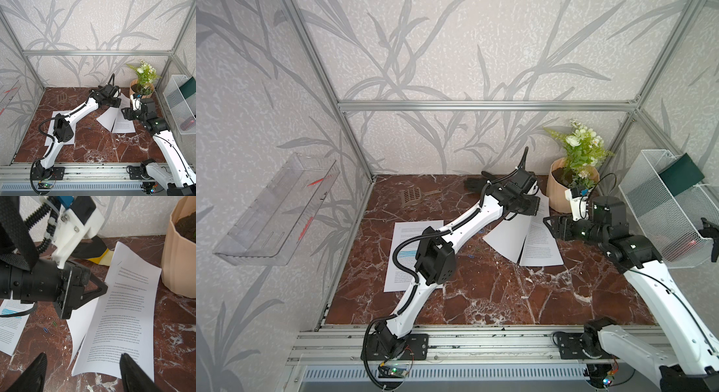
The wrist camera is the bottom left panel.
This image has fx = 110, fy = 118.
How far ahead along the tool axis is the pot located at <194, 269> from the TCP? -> 0.159 metres from the fingertips.
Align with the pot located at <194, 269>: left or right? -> The pot located at <194, 269>? right.
